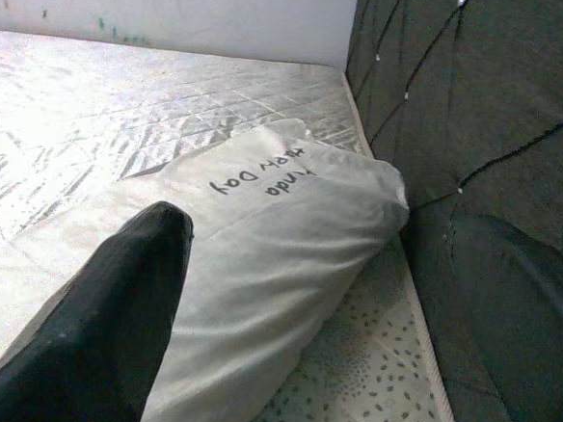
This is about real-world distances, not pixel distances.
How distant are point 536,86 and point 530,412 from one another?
0.341m

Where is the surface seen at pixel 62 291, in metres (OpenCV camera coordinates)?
(-0.040, 0.015, 0.073)

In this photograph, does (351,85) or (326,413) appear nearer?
(326,413)

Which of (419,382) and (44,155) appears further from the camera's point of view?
(44,155)

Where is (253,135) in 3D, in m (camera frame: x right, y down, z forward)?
(-0.041, -0.109, 0.568)

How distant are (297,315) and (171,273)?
315mm

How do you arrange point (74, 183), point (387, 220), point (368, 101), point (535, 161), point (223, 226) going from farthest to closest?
point (368, 101)
point (74, 183)
point (387, 220)
point (223, 226)
point (535, 161)

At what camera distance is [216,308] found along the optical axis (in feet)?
1.116

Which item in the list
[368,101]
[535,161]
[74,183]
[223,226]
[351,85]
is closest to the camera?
[535,161]

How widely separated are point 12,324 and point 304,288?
0.817 ft

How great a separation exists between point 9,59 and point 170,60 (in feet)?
1.425

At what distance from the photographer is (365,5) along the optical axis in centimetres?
104.6

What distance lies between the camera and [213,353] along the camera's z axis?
1.048 feet

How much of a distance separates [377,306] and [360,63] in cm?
75.7

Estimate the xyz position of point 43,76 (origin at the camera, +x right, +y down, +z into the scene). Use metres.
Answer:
(-0.628, -0.356, 1.043)

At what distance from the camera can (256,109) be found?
99.9 cm

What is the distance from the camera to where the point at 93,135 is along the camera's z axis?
32.57 inches

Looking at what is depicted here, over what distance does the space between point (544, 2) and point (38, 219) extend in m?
0.693

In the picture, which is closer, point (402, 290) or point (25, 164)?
point (402, 290)

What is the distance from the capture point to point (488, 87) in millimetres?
404

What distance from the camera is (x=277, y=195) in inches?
17.61

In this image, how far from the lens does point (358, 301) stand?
530mm

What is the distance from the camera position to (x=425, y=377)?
1.467 ft
